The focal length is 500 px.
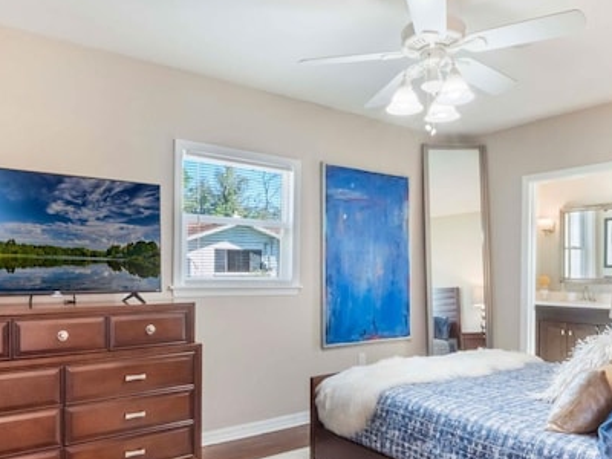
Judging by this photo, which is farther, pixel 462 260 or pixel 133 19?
pixel 462 260

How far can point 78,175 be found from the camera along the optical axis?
3314 millimetres

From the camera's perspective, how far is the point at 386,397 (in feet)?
8.10

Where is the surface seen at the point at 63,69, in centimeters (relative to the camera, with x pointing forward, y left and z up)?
(333, 155, 101)

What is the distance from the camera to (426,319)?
4.96 meters

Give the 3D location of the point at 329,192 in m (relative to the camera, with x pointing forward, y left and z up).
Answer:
(4.43, -0.21, 0.32)

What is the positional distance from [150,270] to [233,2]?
166cm

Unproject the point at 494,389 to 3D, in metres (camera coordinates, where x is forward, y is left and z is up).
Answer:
(2.57, -1.01, -0.86)

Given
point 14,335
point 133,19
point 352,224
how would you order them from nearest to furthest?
1. point 14,335
2. point 133,19
3. point 352,224

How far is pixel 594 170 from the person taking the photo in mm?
4325

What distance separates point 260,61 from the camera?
3.58 meters

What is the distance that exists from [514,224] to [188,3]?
3558mm

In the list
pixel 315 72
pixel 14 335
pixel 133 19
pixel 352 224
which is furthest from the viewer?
pixel 352 224

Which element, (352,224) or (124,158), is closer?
(124,158)

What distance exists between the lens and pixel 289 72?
148 inches

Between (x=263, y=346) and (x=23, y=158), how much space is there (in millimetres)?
2128

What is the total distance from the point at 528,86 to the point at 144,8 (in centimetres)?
283

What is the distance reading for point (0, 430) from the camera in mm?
2428

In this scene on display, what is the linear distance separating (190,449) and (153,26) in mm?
2577

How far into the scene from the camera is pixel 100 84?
11.3ft

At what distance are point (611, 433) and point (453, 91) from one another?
1.72m

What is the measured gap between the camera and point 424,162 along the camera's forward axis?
5154mm
